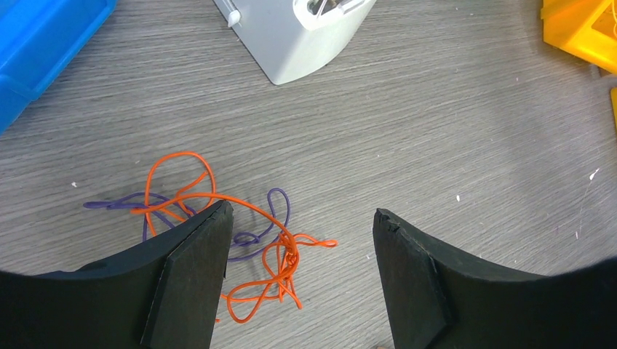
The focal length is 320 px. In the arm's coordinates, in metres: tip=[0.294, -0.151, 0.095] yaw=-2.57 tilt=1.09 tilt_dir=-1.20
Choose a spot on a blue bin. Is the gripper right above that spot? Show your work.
Blue bin: at (48, 27)
Spot straight below the gripper: (261, 220)
Error right in the image: about -0.119 m
Error up in the image: about 0.088 m
Image right, in the arm's axes = (cos(yaw), sin(yaw)) = (cos(-2.57), sin(-2.57)) = (-0.841, -0.541)
Image up, in the arm's axes = (-sin(yaw), cos(yaw)) = (0.541, -0.841)
Move = error right * image right + error up * image up = -0.119 * (-0.841, -0.541) + 0.088 * (0.541, -0.841) = (0.148, -0.010) m
Goal = tip + move = (0.294, -0.151) + (0.148, -0.010) = (0.442, -0.161) m
Distance to move = sqrt(0.148^2 + (-0.010)^2) = 0.148 m
Lined up (within 0.02 m)? 0.148 >= 0.02, so no
